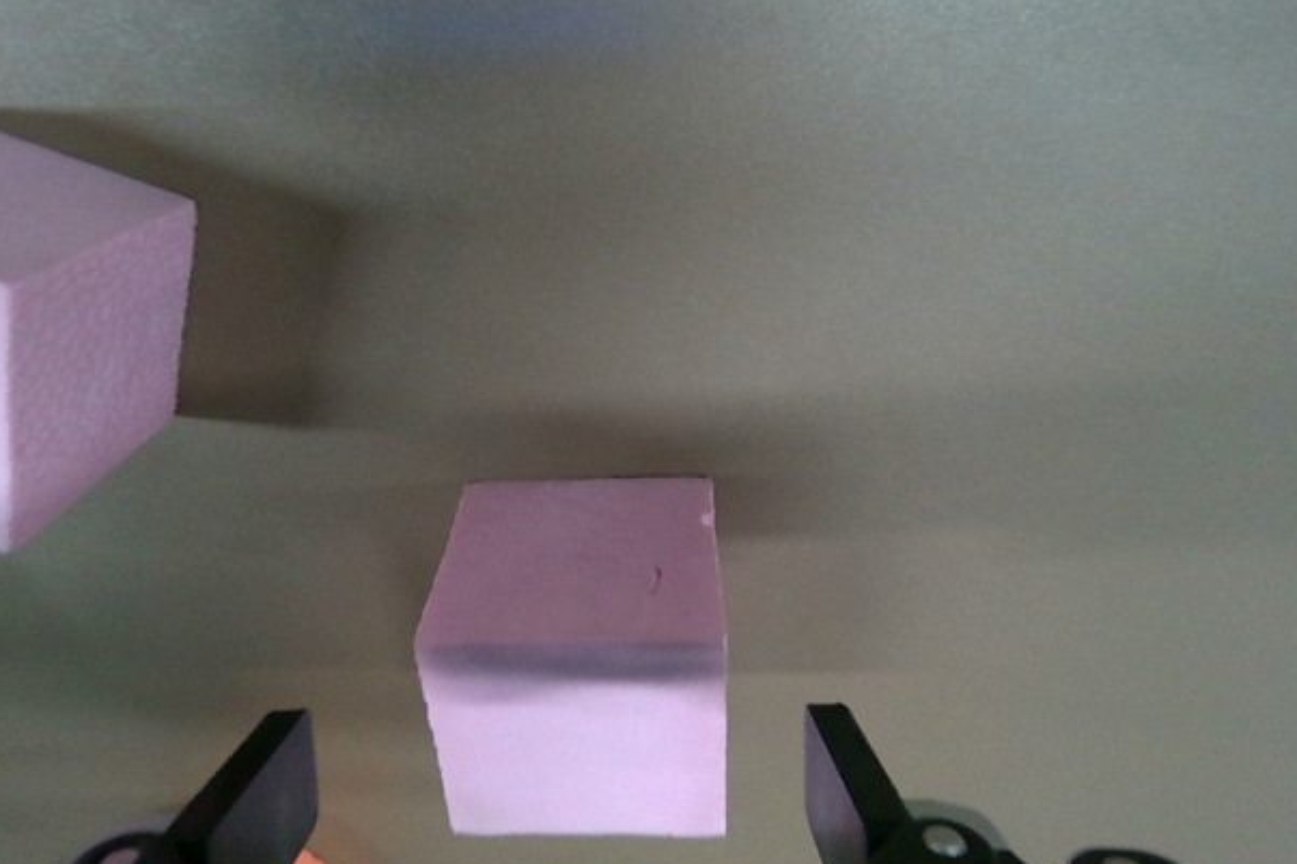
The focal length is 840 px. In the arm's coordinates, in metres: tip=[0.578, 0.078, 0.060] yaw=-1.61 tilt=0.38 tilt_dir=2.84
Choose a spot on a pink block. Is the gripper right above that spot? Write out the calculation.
Pink block: pixel (54, 257)
Going straight down, the gripper lands at: (564, 703)
Error right in the image: about -0.096 m
Error up in the image: about 0.083 m
Image right, in the arm's axes = (cos(yaw), sin(yaw)) = (cos(-1.61), sin(-1.61)) = (-0.039, -0.999)
Image up, in the arm's axes = (-sin(yaw), cos(yaw)) = (0.999, -0.039)
Move = error right * image right + error up * image up = -0.096 * (-0.039, -0.999) + 0.083 * (0.999, -0.039) = (0.087, 0.093) m
Target = tip + move = (0.578, 0.078) + (0.087, 0.093) = (0.665, 0.171) m
Distance to move = sqrt(0.087^2 + 0.093^2) = 0.127 m
Lined up (within 0.02 m)? 0.127 >= 0.02, so no
